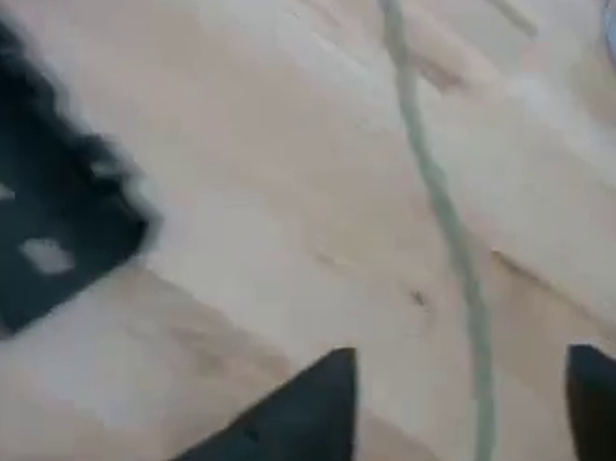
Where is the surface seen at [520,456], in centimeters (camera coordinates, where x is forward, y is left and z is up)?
(22.3, -8.3, -8.9)

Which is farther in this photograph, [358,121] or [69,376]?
[358,121]

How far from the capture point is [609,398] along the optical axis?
7.9cm

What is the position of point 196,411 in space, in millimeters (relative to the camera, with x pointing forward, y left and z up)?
(197, 35, -58)

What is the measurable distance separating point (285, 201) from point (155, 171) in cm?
4.6

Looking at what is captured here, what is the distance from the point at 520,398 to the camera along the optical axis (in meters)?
0.232

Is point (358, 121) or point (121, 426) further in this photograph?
point (358, 121)

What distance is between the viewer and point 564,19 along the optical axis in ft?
1.049

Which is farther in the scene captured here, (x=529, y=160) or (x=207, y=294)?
(x=529, y=160)

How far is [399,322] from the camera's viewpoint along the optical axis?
0.747ft

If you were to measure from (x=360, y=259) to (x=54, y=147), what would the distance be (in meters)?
0.110

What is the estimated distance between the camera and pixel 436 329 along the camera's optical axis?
0.231 metres

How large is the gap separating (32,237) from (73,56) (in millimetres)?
67

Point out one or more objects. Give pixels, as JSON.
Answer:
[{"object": "single stray green wire", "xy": [481, 365]}]

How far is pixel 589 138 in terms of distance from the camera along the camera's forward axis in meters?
0.295

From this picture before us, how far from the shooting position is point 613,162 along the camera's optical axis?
0.295 metres

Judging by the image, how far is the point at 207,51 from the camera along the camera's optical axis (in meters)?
0.243

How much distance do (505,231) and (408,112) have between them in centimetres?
6.8
